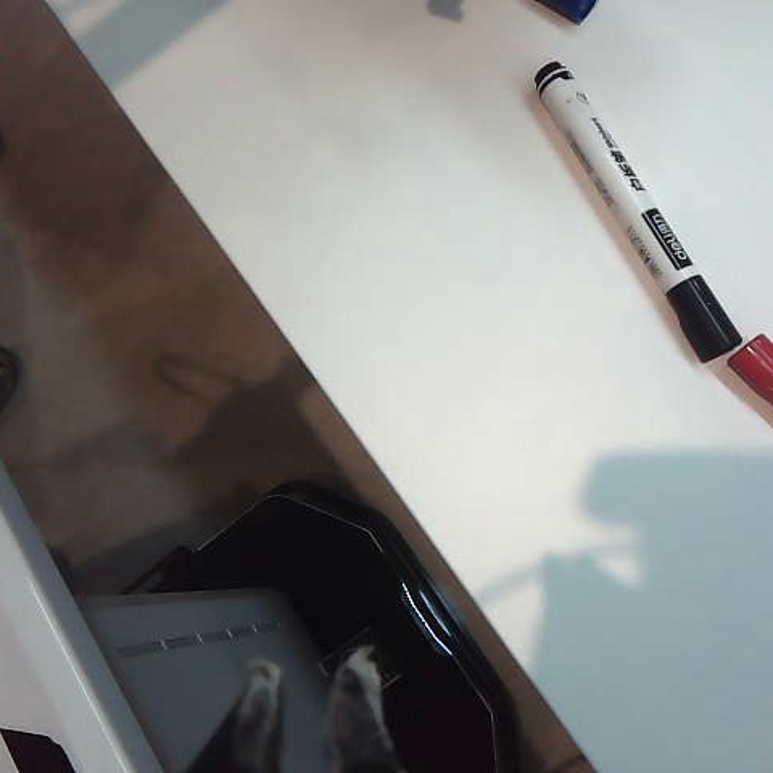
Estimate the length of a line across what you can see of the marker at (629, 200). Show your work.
Physical size ~ 14.5 cm
Endpoints: (546, 65), (723, 353)
Size in the image = sqrt((723 - 546)**2 + (353 - 65)**2) = 338 px
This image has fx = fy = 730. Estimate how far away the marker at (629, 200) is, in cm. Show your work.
Depth = focal length * physical size / size in the image = 730 * 14.5 / 338 = 31.3 cm
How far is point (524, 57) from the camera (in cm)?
33.6
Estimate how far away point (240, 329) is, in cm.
128.6
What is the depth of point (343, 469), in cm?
118.6
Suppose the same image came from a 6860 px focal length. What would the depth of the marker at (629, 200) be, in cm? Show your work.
Depth = focal length * physical size / size in the image = 6860 * 14.5 / 338 = 294.3 cm
